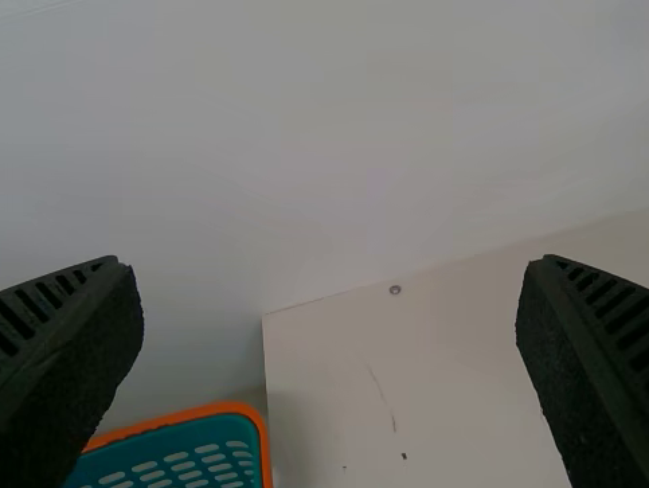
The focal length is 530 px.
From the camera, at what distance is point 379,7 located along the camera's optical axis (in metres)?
0.441

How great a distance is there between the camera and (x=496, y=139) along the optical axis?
1.779 feet

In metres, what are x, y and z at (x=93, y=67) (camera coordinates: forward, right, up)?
(0.447, -0.193, 0.148)

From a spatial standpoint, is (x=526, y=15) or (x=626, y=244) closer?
(x=526, y=15)

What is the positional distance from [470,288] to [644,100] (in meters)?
0.281

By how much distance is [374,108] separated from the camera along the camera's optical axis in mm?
502

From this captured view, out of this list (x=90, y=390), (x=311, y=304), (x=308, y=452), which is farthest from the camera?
(x=311, y=304)

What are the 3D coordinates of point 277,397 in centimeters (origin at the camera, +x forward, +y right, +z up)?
(57.1, -4.9, -16.3)

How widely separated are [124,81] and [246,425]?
0.328m

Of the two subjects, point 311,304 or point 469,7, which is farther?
point 311,304

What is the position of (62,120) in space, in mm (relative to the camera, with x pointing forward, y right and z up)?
(473, -229, 109)

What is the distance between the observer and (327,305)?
644 millimetres

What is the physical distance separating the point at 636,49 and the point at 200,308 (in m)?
0.553

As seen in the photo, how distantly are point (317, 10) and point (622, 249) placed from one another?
0.440 m

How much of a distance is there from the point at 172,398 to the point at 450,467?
1.350 ft

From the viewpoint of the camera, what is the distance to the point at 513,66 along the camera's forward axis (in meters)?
0.491

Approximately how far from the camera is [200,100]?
0.476 meters

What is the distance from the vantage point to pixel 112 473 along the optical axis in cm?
55.1

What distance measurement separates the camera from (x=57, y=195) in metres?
0.520

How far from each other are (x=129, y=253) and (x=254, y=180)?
15.9 cm

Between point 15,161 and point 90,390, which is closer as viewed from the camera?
point 90,390

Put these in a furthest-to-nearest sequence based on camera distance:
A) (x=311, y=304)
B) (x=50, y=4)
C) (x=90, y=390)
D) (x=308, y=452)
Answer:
(x=311, y=304)
(x=308, y=452)
(x=50, y=4)
(x=90, y=390)

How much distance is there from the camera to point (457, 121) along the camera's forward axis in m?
0.522
